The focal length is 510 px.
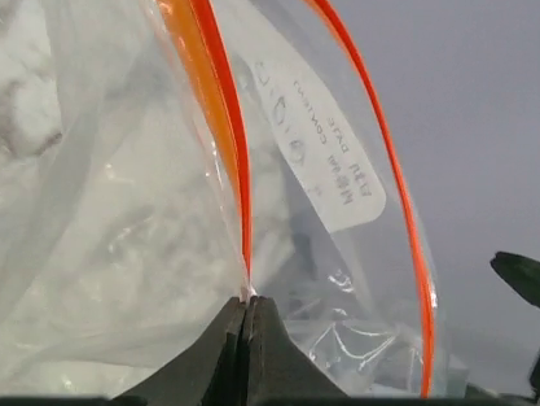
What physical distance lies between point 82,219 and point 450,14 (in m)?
0.498

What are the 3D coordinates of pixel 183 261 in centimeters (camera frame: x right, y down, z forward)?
(-9.5, 6.4, 55.4)

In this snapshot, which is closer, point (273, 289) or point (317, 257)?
point (273, 289)

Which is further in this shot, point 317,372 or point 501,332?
point 501,332

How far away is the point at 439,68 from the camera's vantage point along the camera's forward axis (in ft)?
2.189

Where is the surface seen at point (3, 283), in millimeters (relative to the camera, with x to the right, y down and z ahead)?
(-191, 58, 359)

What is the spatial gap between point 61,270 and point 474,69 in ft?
1.766

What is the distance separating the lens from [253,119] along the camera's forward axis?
68.3 cm

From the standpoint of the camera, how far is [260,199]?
71.4 centimetres

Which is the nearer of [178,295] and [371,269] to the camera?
[178,295]

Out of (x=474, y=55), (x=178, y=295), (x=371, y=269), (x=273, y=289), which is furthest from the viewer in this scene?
(x=371, y=269)

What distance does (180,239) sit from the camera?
55.1 cm

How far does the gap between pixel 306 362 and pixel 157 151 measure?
441 millimetres

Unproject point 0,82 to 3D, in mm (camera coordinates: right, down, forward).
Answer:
(-186, -83, 357)

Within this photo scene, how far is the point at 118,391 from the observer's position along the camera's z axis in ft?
1.527

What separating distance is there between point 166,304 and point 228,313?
1.394 ft

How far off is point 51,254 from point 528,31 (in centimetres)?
57.6

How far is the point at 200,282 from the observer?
23.12 inches

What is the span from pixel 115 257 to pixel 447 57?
477 mm

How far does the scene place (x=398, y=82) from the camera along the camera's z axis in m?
0.694

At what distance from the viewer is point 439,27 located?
0.649 metres

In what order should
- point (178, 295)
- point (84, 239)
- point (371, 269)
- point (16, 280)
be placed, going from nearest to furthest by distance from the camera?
1. point (16, 280)
2. point (84, 239)
3. point (178, 295)
4. point (371, 269)

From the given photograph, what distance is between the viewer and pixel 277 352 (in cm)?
9.6
